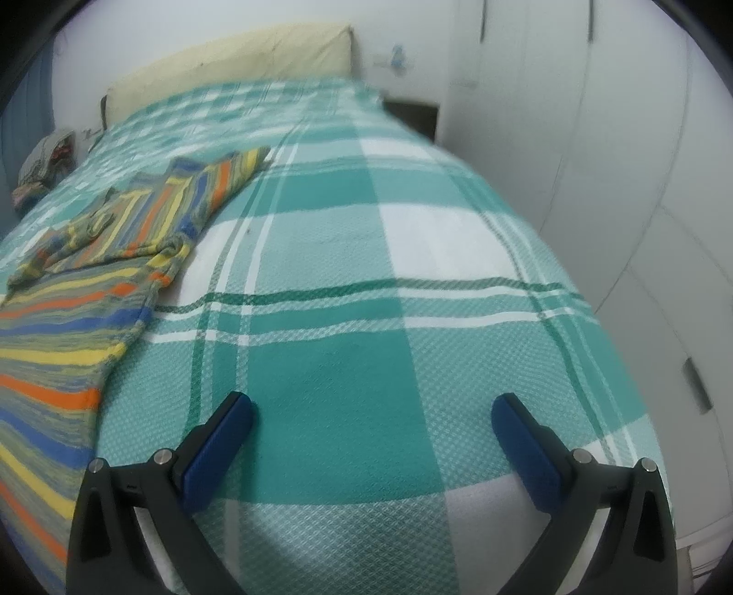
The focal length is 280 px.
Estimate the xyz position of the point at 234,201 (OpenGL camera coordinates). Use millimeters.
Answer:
(-112, 97, -200)

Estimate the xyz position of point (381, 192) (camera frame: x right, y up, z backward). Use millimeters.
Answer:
(8, 97, -201)

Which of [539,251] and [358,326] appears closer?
[358,326]

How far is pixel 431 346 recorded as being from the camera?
118mm

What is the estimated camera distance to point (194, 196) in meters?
0.20

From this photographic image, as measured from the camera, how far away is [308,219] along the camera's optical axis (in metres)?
0.18

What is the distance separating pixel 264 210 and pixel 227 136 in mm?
379

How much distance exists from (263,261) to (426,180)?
155 mm

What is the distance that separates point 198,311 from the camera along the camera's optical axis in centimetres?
12.5

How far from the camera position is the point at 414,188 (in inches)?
8.19

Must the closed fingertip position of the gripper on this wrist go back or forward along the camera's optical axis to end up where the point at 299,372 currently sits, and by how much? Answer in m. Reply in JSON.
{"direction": "back", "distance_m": 0.022}

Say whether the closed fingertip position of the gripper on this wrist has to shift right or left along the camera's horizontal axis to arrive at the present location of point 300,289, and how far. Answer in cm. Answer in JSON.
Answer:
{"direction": "left", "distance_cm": 3.5}

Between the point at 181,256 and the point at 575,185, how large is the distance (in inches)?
40.31

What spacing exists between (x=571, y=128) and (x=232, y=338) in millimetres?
1091

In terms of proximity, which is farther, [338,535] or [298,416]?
[298,416]

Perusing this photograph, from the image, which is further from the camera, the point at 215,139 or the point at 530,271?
the point at 215,139

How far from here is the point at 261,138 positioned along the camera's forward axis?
0.34 metres

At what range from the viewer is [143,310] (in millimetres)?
115

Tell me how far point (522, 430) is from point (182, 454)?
0.10 meters

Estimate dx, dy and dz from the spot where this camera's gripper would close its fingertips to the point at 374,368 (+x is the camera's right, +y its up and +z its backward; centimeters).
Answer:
(0.1, 1.7, 1.9)

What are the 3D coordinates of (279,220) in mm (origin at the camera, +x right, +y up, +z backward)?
(-61, 66, -176)

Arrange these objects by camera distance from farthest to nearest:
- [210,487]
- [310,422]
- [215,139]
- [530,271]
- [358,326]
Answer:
[215,139] → [530,271] → [358,326] → [310,422] → [210,487]

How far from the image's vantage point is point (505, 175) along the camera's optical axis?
1052 millimetres

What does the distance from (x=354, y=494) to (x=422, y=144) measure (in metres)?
0.36

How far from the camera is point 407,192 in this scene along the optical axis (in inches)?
7.96

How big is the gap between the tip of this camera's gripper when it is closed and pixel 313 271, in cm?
7.0

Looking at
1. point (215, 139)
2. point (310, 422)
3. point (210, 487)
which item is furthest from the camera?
point (215, 139)
